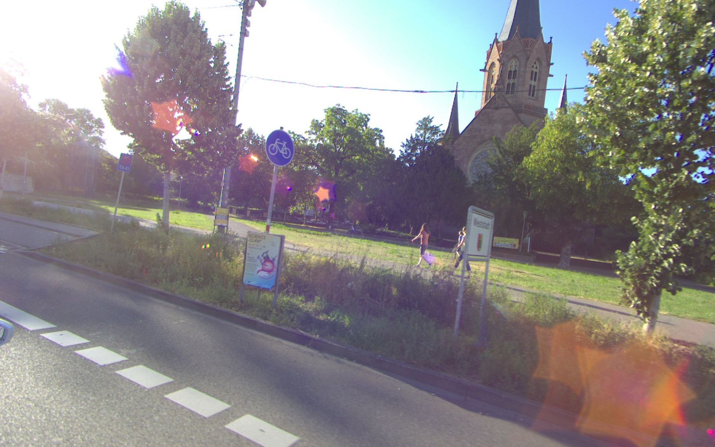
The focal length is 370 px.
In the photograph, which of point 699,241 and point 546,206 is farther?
point 546,206

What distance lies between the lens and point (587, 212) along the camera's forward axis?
30957 mm

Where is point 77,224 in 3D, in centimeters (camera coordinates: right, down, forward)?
(-1176, -38, 1534)

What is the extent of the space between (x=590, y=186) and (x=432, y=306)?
2860 cm

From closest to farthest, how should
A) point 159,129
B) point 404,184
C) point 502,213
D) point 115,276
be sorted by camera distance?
point 115,276 < point 159,129 < point 502,213 < point 404,184

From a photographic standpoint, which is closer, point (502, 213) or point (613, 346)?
point (613, 346)

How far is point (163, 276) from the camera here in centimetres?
717

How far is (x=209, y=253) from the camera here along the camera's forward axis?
9.58 meters

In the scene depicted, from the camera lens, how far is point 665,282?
21.1 ft

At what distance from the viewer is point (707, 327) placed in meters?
9.65

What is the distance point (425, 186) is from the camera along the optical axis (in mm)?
41523

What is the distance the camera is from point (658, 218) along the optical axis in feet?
21.7

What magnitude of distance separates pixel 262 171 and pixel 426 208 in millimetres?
27090

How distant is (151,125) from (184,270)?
21.0ft

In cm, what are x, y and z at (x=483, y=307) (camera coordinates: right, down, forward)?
(192, 109, 566)

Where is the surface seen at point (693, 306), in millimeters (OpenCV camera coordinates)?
(12803, 2676, 14065)

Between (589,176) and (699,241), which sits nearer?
(699,241)

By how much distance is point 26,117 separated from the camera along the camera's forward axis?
19.6m

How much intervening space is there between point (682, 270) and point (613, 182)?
94.0 ft

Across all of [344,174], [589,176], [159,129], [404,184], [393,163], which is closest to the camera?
[159,129]

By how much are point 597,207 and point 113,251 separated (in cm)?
3246

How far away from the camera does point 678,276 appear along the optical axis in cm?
639

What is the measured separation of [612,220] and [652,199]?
28.2 m
